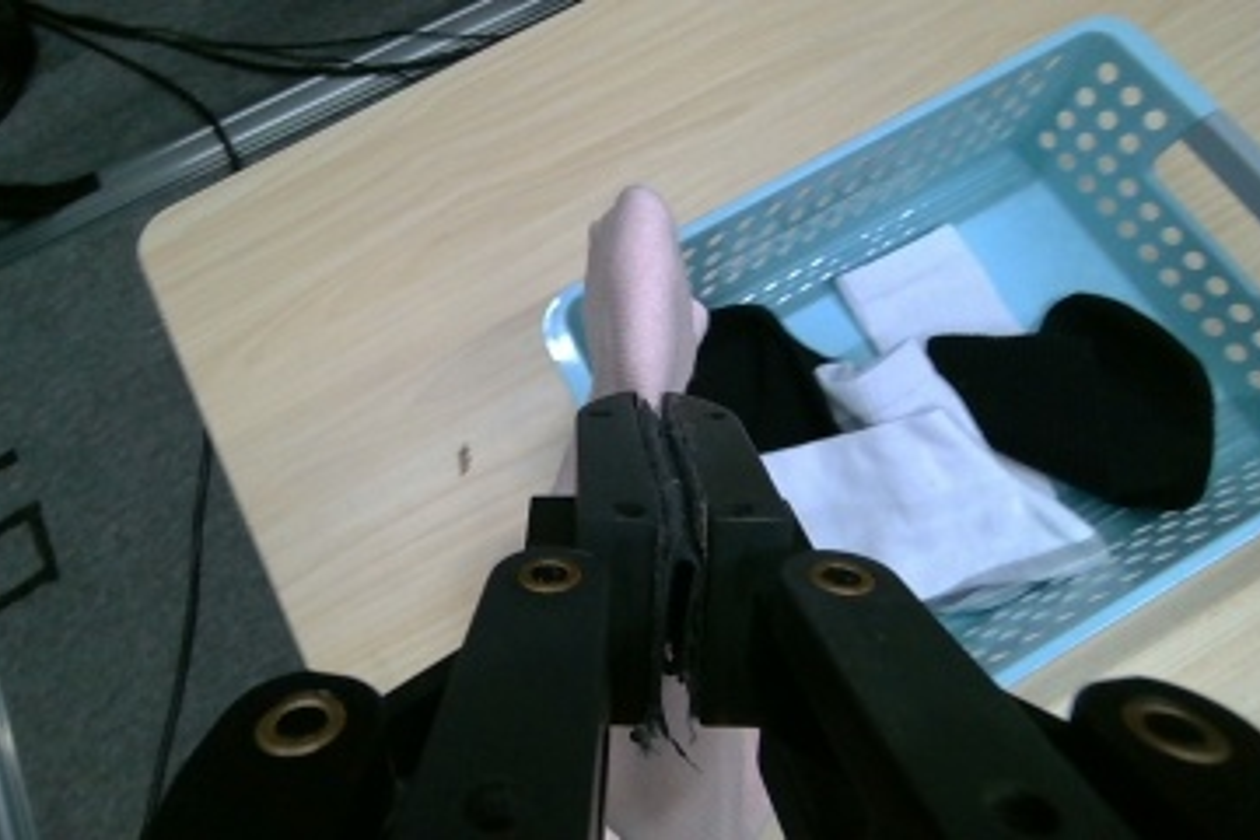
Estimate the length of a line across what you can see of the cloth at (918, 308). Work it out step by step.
True size ≈ 7.1 cm
Edges: (864, 335), (988, 276)
Size in the image = √((988 - 864)² + (335 - 276)²) = 137 px
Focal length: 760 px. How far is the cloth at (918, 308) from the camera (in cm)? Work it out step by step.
Depth = focal length × true size / size in the image = 760 × 7.1 / 137 = 39.4 cm
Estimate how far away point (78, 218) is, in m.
1.184
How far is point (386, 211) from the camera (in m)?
0.428
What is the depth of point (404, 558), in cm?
37.3
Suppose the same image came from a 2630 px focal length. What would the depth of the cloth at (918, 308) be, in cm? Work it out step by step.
Depth = focal length × true size / size in the image = 2630 × 7.1 / 137 = 136.3 cm
